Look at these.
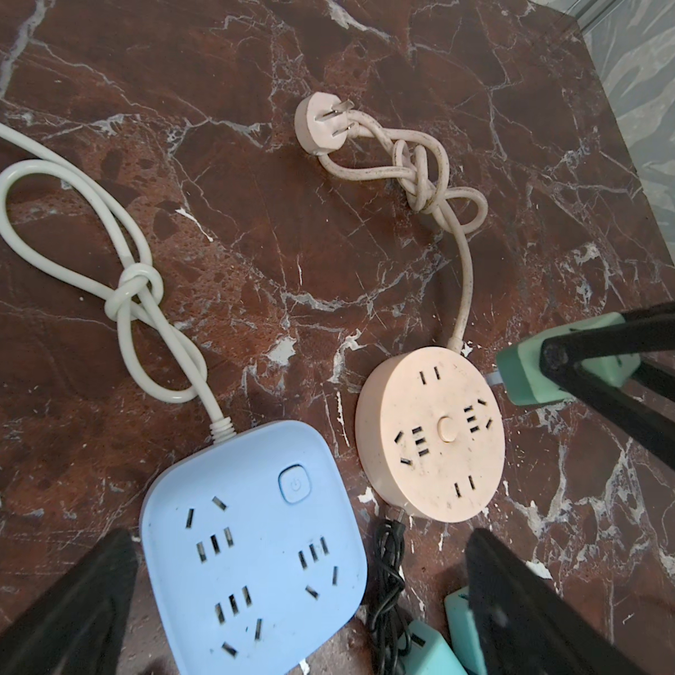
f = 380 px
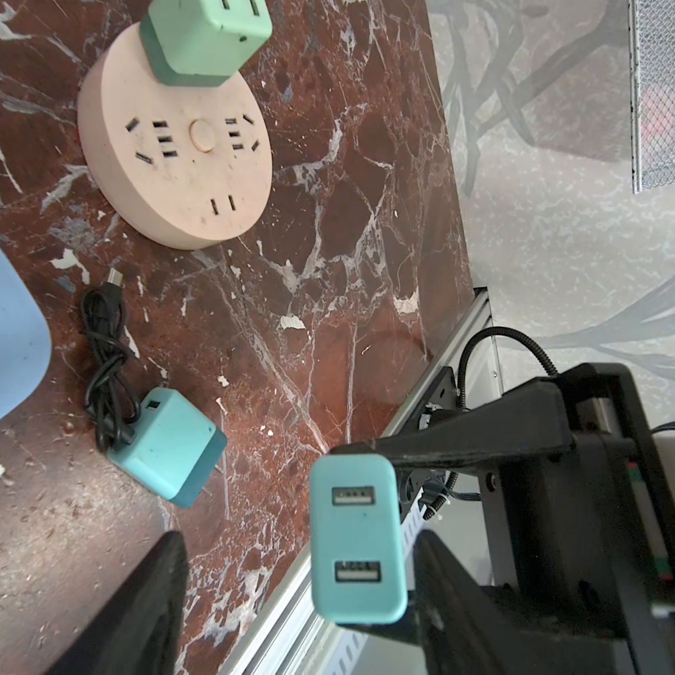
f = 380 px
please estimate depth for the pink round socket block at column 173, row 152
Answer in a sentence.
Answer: The pink round socket block at column 173, row 152 lies at roughly 7.4 inches from the camera.
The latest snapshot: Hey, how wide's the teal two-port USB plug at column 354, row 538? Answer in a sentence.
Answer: The breadth of the teal two-port USB plug at column 354, row 538 is about 1.0 inches.
